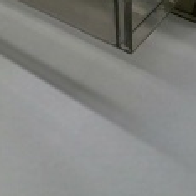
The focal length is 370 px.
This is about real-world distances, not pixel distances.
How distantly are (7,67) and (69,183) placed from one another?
0.079 metres

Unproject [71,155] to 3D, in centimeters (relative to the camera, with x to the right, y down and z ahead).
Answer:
(-1.2, 2.5, 16.1)

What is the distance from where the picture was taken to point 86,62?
19.7 centimetres

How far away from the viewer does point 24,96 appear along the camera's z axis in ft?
0.601

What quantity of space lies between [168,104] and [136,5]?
0.175ft

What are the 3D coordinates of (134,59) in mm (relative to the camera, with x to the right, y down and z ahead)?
(19, -20, 198)

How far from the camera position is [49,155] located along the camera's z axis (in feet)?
0.528

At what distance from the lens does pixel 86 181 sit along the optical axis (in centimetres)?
15.2

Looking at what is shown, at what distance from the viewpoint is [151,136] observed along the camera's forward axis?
16.6cm

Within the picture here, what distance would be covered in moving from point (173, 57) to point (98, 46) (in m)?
0.041

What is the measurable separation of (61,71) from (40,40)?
0.028 meters

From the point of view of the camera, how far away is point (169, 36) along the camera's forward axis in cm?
20.9

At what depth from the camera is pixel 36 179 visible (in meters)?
0.153

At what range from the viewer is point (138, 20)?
0.495 feet

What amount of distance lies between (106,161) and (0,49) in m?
0.095

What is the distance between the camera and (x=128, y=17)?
144mm

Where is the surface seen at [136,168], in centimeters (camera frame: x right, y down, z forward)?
(1.6, 3.0, 15.6)

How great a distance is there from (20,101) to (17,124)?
0.048ft
